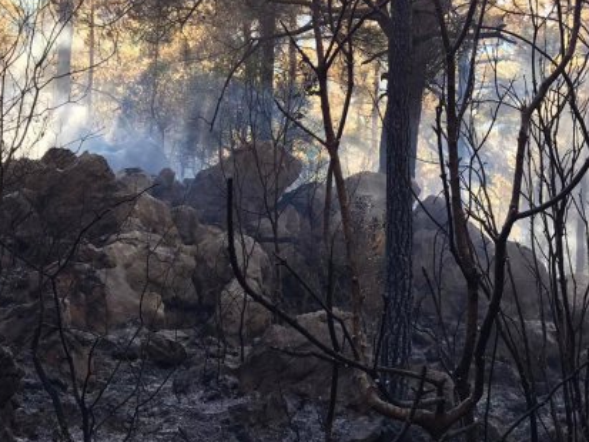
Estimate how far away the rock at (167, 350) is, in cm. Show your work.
Edges: (141, 351), (187, 352)
True span ≈ 35.4 cm
Span in pixels = √((187 − 141)² + (352 − 351)²) = 46 px
Focal length ≈ 670 px
Distance from the camera = focal length × true span ÷ span in pixels = 670 × 35.4 ÷ 46 = 515.6 cm
